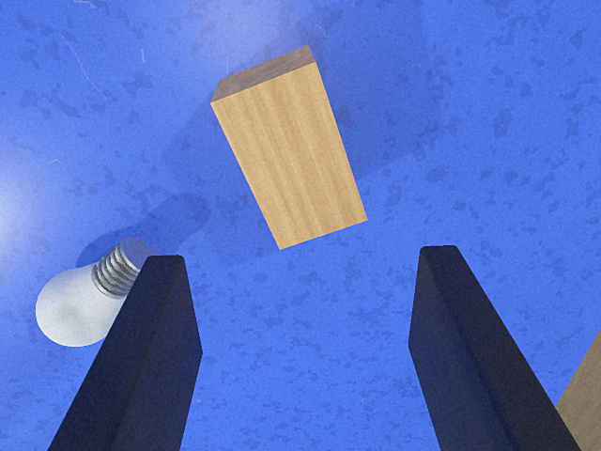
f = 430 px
Q: Say how the jaws should travel, in their own frame, to arrive at the block. Use centimeters.
A: Left 0.3 cm; up 0.9 cm; forward 5.7 cm
Q: Tell me whether the bulb is left or right of the end effector.
A: Left
Q: Sideways, where's pixel (27,239) compared to the fingertips in centimeters?
A: Left 10.5 cm
Q: Alignment to pixel (297,43), two components please: lateral and vertical. Use centimeters.
A: Left 0.0 cm; up 3.3 cm
Q: Tell me the sideways offset of pixel (196,218) relative to the end effector. Use centimeters.
A: Left 3.9 cm
